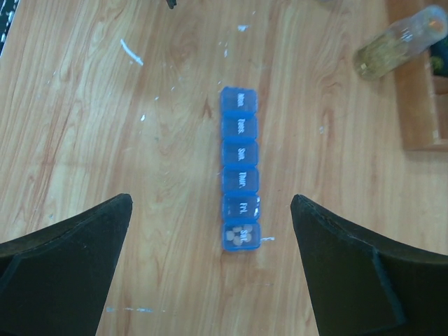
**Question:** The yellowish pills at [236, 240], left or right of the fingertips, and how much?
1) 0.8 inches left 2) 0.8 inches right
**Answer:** 2

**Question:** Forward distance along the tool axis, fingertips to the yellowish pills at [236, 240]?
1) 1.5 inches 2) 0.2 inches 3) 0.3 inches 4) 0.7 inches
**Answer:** 1

